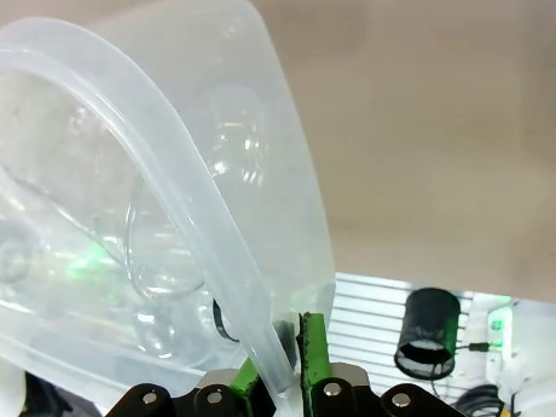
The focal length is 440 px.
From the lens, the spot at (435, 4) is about 25.3 centimetres away.
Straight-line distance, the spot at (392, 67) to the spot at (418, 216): 12.6 centimetres.
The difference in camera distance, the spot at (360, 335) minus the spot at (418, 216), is 31.7 centimetres.
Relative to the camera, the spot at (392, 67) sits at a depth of 28.9 centimetres.
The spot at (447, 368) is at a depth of 49.9 centimetres.
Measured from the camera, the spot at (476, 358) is 52.9 centimetres away.
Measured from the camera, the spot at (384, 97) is 30.3 centimetres away.
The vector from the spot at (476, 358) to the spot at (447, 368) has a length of 6.3 centimetres.
